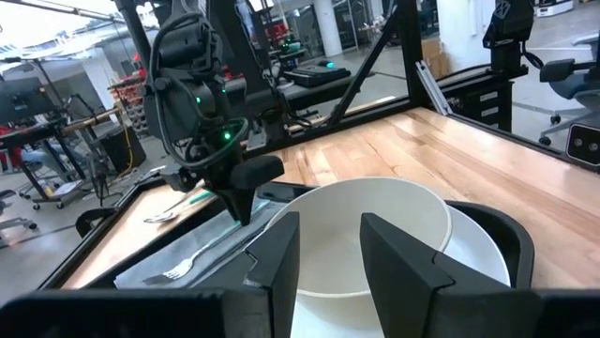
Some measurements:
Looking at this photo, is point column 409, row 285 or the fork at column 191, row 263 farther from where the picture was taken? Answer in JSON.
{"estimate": "fork at column 191, row 263"}
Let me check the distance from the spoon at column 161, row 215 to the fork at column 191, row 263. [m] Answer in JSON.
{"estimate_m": 0.221}
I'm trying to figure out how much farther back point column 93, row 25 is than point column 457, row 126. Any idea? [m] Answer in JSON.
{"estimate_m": 3.493}
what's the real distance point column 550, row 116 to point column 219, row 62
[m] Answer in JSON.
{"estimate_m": 2.681}
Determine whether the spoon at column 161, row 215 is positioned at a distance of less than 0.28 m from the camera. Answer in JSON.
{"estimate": false}
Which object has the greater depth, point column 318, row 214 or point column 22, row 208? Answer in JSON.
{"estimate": "point column 22, row 208"}
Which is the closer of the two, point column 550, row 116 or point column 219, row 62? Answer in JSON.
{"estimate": "point column 219, row 62"}
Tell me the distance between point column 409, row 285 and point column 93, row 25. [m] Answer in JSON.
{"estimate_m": 5.310}
